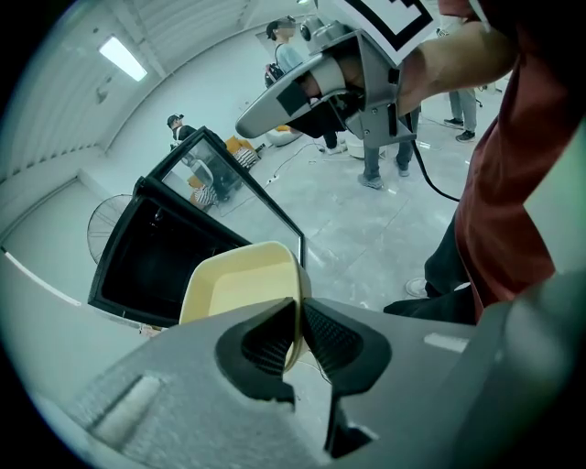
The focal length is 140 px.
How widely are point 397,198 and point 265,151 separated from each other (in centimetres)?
281.7

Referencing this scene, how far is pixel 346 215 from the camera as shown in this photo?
1.118 meters

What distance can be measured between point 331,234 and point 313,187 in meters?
0.650

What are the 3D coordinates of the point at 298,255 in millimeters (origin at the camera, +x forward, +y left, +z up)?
(1070, -29, -177)

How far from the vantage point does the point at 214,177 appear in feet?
1.747

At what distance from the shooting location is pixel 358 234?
99.0cm

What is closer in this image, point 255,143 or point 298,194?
point 298,194

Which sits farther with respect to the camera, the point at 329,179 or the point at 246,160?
the point at 246,160

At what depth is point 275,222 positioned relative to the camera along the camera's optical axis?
0.908 metres

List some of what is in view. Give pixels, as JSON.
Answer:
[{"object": "container", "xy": [243, 288]}]

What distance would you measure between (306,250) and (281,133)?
2456 mm

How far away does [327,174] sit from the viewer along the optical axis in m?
1.478

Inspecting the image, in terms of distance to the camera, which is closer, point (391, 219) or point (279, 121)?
point (279, 121)

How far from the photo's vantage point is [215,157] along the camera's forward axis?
0.539m

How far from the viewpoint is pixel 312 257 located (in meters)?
1.086

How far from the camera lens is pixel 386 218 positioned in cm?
93.5

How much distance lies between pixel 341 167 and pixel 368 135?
1.539 metres

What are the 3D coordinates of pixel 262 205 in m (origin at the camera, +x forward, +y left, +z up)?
(0.824, 0.196, 0.165)
